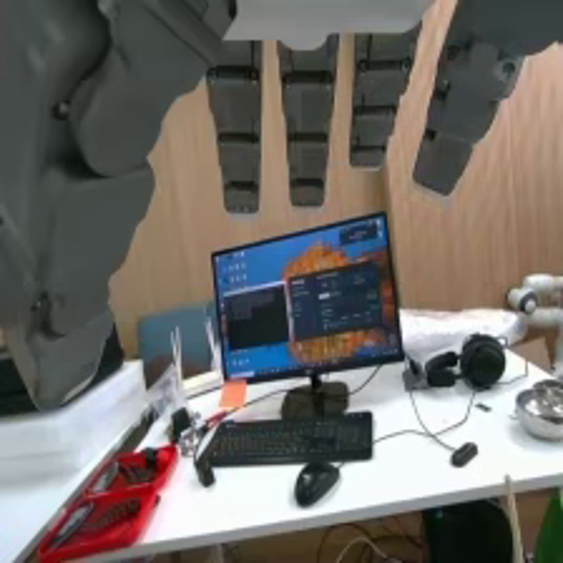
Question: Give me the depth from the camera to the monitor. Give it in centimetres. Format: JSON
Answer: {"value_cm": 103.1}

